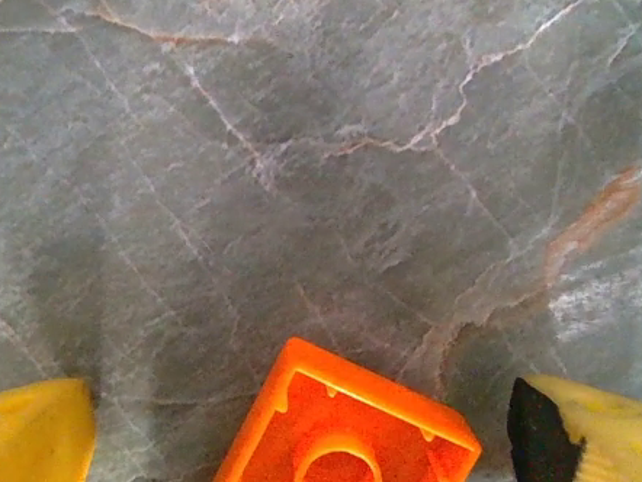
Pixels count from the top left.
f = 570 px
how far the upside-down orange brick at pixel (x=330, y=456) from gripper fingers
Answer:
It measures 1.0cm.
